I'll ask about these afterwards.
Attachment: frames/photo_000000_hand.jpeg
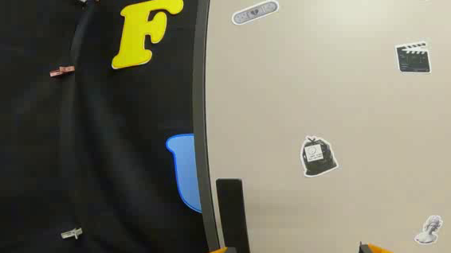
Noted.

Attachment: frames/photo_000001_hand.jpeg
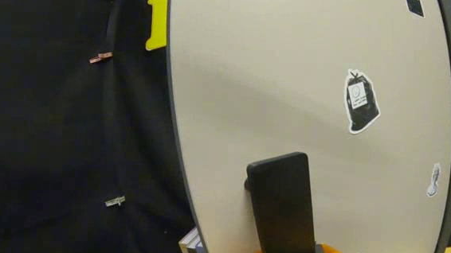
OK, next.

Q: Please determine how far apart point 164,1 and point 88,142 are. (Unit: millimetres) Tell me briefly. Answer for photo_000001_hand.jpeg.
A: Straight line: 714 millimeters.
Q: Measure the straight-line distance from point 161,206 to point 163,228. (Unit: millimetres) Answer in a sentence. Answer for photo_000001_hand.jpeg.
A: I get 113 millimeters.
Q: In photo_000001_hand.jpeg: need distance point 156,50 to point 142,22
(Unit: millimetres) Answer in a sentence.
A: I get 185 millimeters.
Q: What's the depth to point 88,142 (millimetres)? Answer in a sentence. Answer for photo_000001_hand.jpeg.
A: The camera is 960 millimeters from point 88,142.
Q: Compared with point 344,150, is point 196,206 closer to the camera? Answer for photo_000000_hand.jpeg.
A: no
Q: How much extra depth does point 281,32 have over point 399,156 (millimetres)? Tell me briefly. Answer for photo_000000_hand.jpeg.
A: Something like 49 millimeters.
